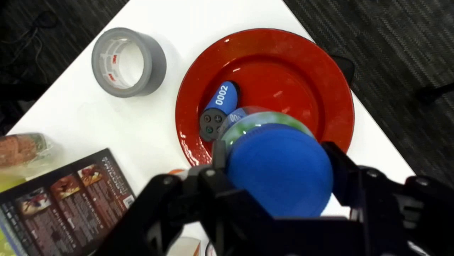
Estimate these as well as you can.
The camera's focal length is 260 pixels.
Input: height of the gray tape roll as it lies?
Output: Approx. 4.8 centimeters
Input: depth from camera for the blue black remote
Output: Approx. 36.9 centimeters
